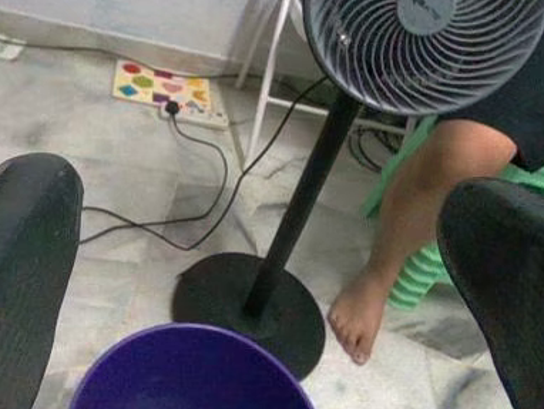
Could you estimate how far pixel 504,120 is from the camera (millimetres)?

850 millimetres

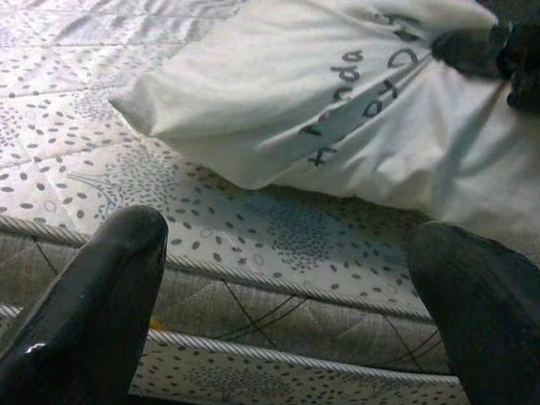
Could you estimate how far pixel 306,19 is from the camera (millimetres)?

324 millimetres

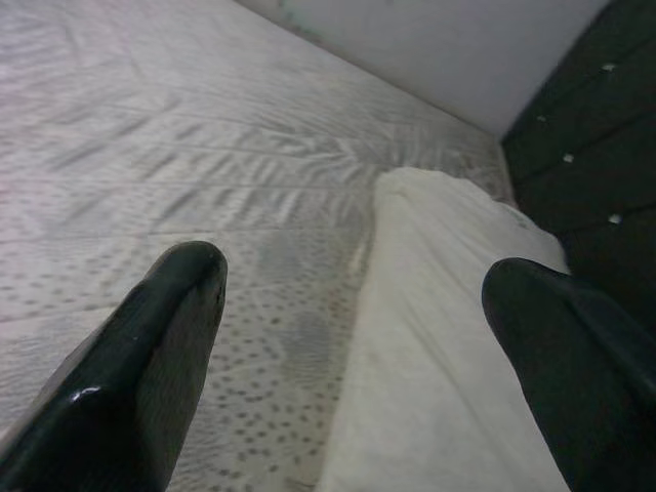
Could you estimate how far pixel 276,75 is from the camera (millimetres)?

1036 millimetres

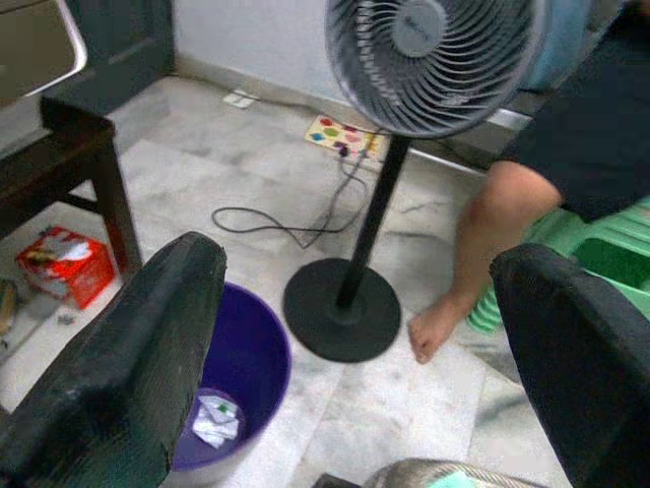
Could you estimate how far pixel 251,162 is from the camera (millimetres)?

1338 millimetres

